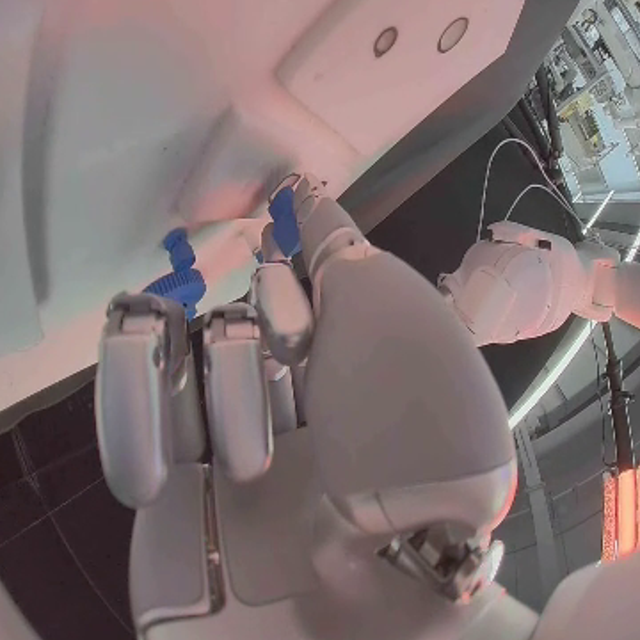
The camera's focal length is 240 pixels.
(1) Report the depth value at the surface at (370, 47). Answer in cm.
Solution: 6.8 cm
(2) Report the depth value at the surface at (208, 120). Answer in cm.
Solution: 6.8 cm
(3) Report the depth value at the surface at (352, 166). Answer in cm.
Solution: 17.5 cm
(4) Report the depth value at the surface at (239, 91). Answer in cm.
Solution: 6.6 cm
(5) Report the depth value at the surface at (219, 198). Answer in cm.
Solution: 10.4 cm
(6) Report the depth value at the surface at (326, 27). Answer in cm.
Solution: 5.5 cm
